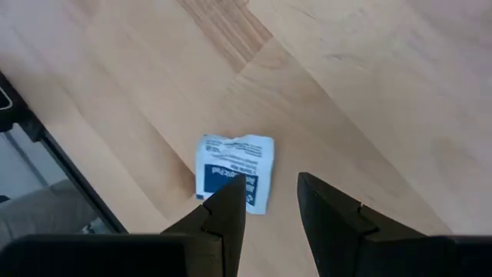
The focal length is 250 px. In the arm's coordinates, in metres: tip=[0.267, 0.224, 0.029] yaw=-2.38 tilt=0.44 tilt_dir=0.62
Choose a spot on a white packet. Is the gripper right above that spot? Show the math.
White packet: pixel (229, 157)
Spot straight below the gripper: (290, 159)
Error right in the image ≈ -0.035 m
Error up in the image ≈ -0.004 m
Image right, in the arm's axes = (cos(yaw), sin(yaw)) = (cos(-2.38), sin(-2.38)) = (-0.724, -0.690)
Image up, in the arm's axes = (-sin(yaw), cos(yaw)) = (0.690, -0.724)
Move = error right × image right + error up × image up = -0.035 × (-0.724, -0.690) + (-0.004) × (0.690, -0.724) = (0.023, 0.027) m
Goal = tip + move = (0.267, 0.224) + (0.023, 0.027) = (0.290, 0.251) m
Length of the move = √(0.023² + 0.027²) = 0.035 m
Lined up (within 0.02 m)? 0.035 ≥ 0.02, so no
